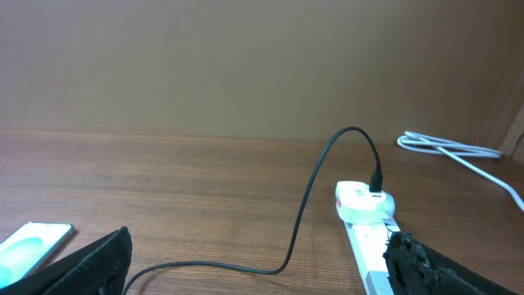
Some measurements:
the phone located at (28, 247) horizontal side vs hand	left
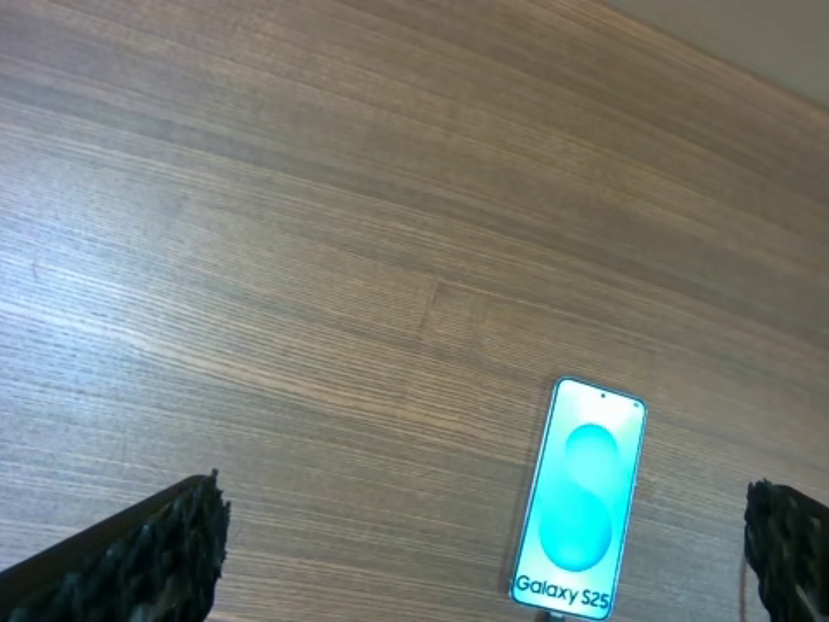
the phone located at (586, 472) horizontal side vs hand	right
